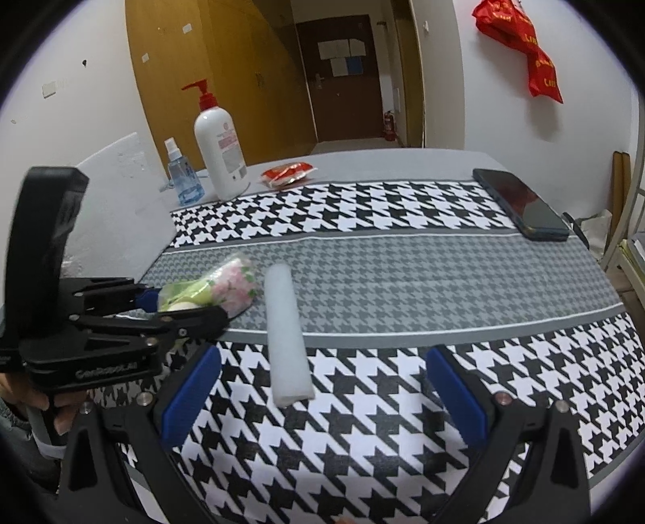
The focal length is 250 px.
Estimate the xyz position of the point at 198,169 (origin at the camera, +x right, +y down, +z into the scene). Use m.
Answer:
(-0.823, -0.688, 1.375)

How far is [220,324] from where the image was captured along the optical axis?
0.160m

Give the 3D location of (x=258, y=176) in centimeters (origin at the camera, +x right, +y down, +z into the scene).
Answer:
(-11.6, -17.4, 40.7)

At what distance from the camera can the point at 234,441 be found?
0.357 feet

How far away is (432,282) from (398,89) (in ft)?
10.429

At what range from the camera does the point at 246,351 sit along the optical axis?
15.4 centimetres

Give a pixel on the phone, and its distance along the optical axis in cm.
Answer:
(520, 206), 20.9 cm

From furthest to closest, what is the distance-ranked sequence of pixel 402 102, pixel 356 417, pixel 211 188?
pixel 402 102 → pixel 211 188 → pixel 356 417

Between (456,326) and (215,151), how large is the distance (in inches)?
13.85

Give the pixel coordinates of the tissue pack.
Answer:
[226, 282]

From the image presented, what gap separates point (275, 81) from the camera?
178.4 centimetres

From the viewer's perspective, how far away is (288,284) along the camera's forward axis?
7.11 inches

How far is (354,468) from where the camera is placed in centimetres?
9.2

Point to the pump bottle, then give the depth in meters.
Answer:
(220, 157), 0.305 meters

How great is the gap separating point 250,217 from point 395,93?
334.6 centimetres

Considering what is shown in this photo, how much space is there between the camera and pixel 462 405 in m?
0.070

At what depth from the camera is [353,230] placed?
23.4cm

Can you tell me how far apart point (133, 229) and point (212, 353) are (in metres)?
0.230

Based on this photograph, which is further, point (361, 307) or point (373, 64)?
point (373, 64)

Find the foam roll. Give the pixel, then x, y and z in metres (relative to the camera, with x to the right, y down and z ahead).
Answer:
(286, 331), at (-0.022, 0.035, 0.149)

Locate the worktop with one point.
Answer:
(403, 161)

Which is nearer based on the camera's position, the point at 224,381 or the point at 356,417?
the point at 356,417
